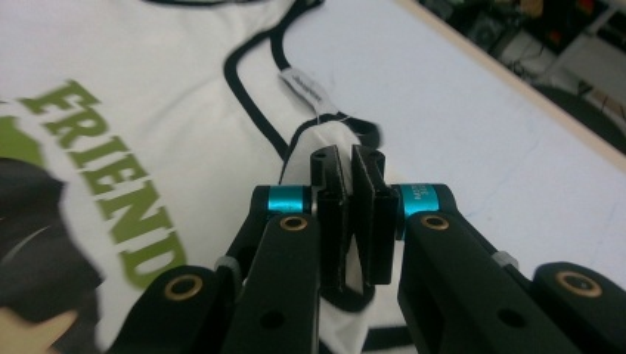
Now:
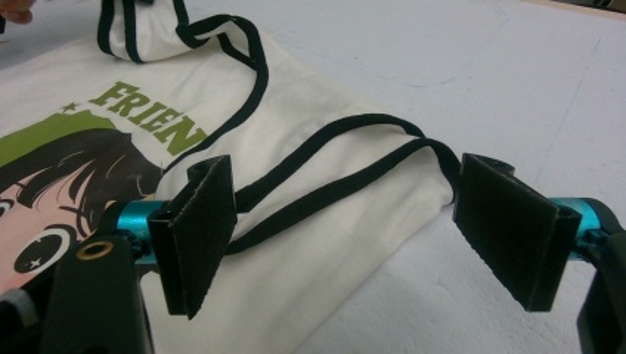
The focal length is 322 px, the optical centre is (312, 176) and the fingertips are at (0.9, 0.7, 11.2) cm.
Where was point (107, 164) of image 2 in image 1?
[17, 234]
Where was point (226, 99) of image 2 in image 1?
[210, 165]
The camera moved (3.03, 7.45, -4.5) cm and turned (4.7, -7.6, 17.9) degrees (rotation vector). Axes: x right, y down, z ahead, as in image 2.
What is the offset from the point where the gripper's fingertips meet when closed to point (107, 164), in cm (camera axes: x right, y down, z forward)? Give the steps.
Match in image 1: (17, 234)
Lens distortion: small
With the camera's turn undone = (17, 234) rotated by (-4.7, 7.6, -17.9) degrees = (113, 330)
Parallax in y = 330 - 164 = 166 px
Pixels from centre = 330 - 176 = 154 px
Depth = (focal length · move down - pixels from centre · move ahead) / parallax = (322 · 7.45 - 154 · (-4.5)) / 166 = (2398.9 - (-693)) / 166 = 3091.9 / 166 = 18.6 cm
Right of the camera ≈ -12.0 cm
Down from the camera ≈ -0.7 cm
From the fingertips = (right, down, depth) - fingertips = (-12.0, -0.7, 18.6) - (0.9, 0.7, 11.2) = (-12.9, -1.4, 7.4) cm
Between the fingers? no
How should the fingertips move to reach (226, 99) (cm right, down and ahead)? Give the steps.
Match in image 1: (210, 165)
Lens distortion: small
With the camera's turn undone = (210, 165) rotated by (-4.7, 7.6, -17.9) degrees = (260, 215)
Parallax in y = 215 - 99 = 116 px
Pixels from centre = 215 - 176 = 39 px
Depth = (focal length · move down - pixels from centre · move ahead) / parallax = (322 · 7.45 - 39 · (-4.5)) / 116 = (2398.9 - (-175.5)) / 116 = 2574.4 / 116 = 22.2 cm
Right of the camera = (x - centre x) · depth / focal length = (226 - 312) · 22.2 / 322 = -5.9 cm
Down from the camera = (y - centre y) · depth / focal length = (99 - 176) · 22.2 / 322 = -5.3 cm
From the fingertips = (right, down, depth) - fingertips = (-5.9, -5.3, 22.2) - (0.9, 0.7, 11.2) = (-6.8, -6.0, 11.0) cm
Between the fingers? no
